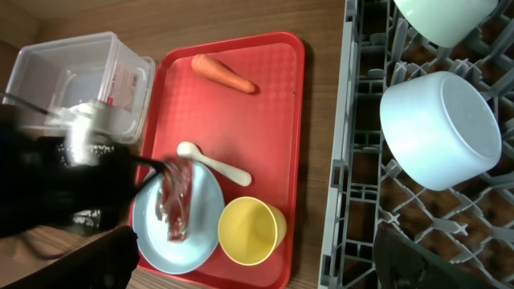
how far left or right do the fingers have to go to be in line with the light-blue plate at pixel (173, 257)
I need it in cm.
13.4 left
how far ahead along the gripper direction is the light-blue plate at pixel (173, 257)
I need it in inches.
9.4
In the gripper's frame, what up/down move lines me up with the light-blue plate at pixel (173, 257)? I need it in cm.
27.7 down
